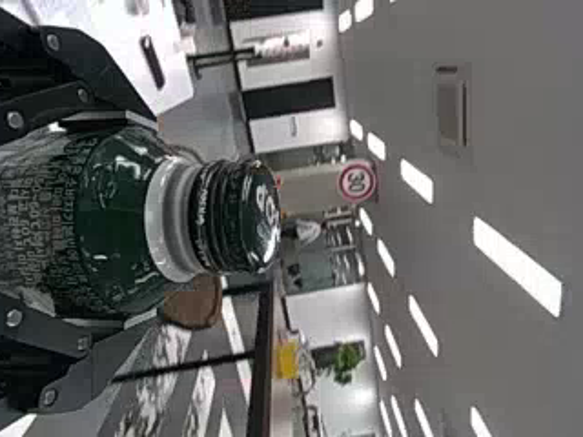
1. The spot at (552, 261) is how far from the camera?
2.52 m.
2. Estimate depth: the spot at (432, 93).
4.18 m.
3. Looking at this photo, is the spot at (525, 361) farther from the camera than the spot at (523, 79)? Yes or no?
Yes.
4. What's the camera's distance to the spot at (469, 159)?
3.54 m.
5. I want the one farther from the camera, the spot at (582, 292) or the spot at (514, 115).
The spot at (514, 115).
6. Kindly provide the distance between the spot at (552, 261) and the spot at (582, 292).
0.29 m.
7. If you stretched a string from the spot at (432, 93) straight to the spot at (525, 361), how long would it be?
2.79 m.
